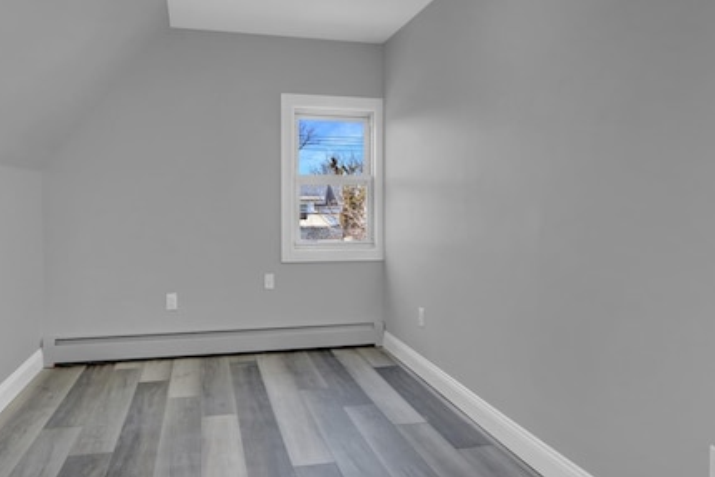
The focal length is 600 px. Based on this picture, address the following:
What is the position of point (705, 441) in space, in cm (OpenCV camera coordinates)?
(98, 57, 173)

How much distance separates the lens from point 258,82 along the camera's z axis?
4.29m

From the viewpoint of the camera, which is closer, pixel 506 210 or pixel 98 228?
pixel 506 210

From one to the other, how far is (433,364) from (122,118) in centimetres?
261

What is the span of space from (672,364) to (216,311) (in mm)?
3151

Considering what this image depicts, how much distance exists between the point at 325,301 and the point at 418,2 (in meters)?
2.20

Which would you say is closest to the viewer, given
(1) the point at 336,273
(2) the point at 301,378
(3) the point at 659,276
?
(3) the point at 659,276

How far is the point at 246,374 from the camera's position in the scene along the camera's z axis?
384cm

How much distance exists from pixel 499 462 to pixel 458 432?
13.4 inches

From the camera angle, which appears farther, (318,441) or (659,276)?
(318,441)

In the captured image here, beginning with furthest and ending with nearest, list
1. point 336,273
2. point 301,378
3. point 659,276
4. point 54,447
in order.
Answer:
point 336,273
point 301,378
point 54,447
point 659,276

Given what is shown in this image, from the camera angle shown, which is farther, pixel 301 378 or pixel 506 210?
pixel 301 378

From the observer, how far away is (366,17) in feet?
12.6

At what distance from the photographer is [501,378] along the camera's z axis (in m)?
2.82

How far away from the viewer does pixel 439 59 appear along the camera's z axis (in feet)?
11.2

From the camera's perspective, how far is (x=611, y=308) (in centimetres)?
209

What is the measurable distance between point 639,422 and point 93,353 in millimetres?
3401

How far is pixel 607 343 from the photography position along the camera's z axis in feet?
6.93

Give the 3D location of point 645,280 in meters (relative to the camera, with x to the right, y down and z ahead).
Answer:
(0.92, 0.13, 1.92)

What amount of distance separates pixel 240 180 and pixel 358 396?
1781mm

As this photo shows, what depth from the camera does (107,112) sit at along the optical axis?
4.02 meters

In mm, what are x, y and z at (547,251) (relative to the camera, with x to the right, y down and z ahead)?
(771, 51, 2443)

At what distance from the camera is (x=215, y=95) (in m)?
4.22
